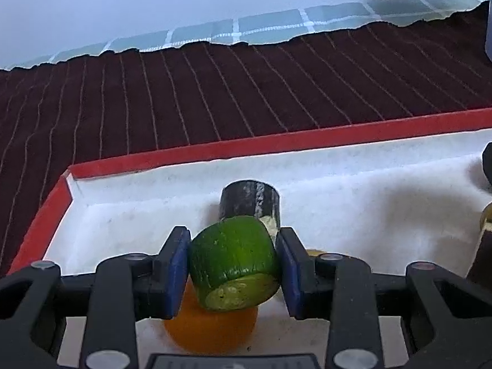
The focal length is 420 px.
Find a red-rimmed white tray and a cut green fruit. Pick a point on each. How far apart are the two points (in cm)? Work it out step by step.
Red-rimmed white tray: pixel (395, 194), depth ≈ 24.3 cm
Cut green fruit: pixel (235, 268), depth ≈ 12.5 cm
Gap in the image plane ≈ 9.7 cm
Depth gap = 24.3 - 12.5 = 11.8 cm
Total distance = sqrt(gap in the image plane^2 + depth gap^2) = sqrt(9.7^2 + 11.8^2) = 15.3 cm
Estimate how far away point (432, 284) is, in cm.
8.4
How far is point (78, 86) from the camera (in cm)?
45.4
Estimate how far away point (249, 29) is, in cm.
53.1
